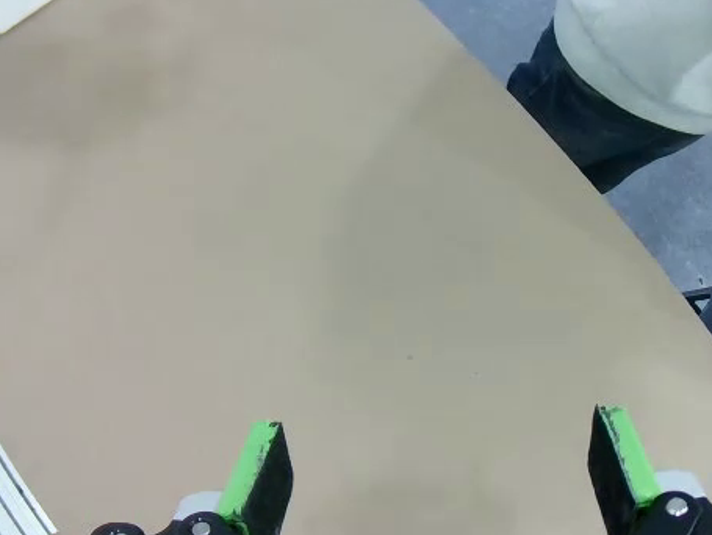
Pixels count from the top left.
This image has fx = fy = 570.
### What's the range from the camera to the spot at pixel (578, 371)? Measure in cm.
48.3 centimeters

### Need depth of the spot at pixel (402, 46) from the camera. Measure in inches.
21.7 inches

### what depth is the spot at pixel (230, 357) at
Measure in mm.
459 millimeters

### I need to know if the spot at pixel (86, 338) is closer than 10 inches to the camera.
No

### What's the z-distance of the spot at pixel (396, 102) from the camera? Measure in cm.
53.2 centimeters

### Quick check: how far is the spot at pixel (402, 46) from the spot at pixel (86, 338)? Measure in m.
0.415 meters

